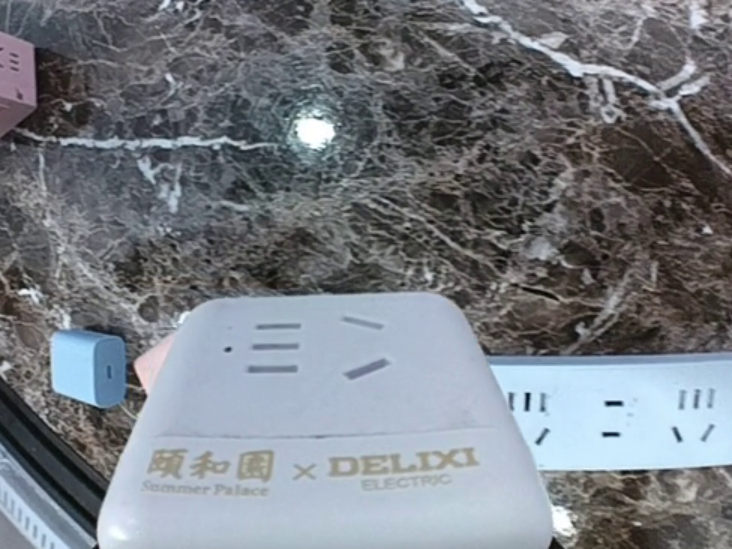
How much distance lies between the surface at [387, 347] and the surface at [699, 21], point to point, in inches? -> 8.9
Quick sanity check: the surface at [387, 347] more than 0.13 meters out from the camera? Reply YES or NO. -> NO
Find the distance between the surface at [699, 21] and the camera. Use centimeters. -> 18.6
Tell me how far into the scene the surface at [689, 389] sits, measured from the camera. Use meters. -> 0.172
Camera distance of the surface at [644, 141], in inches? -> 7.8
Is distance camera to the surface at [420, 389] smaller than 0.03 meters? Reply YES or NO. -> NO
